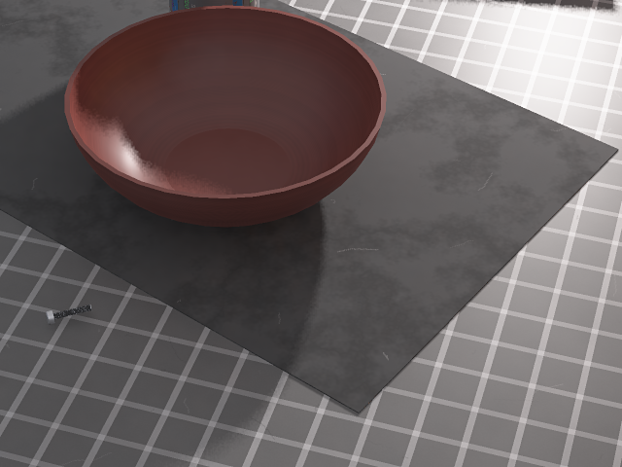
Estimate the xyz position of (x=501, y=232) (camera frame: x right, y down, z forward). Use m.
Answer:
(0.115, -0.001, 0.939)

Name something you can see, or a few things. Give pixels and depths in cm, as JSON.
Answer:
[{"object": "bolt", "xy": [66, 313], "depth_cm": 87.5}]

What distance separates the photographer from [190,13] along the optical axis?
1004mm

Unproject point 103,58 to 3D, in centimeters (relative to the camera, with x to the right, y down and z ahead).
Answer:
(-12.9, -10.9, 97.6)

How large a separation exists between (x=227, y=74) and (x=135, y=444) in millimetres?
298

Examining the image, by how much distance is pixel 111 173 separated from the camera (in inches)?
34.81

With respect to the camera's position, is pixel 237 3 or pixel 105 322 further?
pixel 237 3

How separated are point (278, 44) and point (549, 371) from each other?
0.963 ft

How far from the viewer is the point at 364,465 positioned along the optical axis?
0.803m

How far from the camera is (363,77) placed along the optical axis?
97.1 cm

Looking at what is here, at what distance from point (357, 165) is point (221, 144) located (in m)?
0.119

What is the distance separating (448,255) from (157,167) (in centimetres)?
19.0

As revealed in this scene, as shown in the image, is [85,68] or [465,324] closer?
[465,324]

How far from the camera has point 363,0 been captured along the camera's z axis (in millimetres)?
1126

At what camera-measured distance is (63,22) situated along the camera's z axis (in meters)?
1.097

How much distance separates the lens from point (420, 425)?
2.704ft

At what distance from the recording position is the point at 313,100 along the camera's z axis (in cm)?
100.0

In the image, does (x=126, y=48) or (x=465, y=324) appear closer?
(x=465, y=324)
